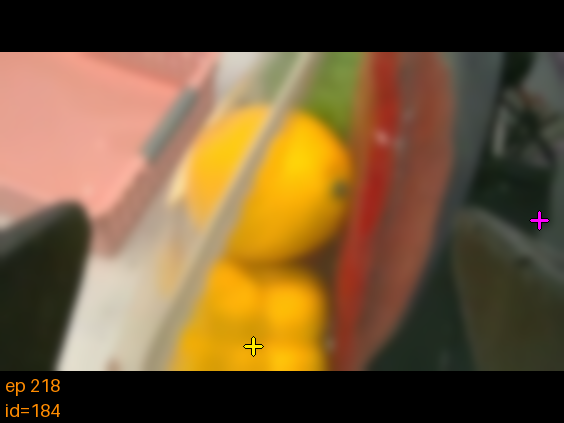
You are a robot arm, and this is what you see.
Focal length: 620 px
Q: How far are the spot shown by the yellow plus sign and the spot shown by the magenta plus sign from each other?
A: They're about 38.9 centimeters apart.
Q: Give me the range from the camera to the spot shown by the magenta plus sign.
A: Around 54.8 centimeters.
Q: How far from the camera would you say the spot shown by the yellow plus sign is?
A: 24.5 centimeters from the camera.
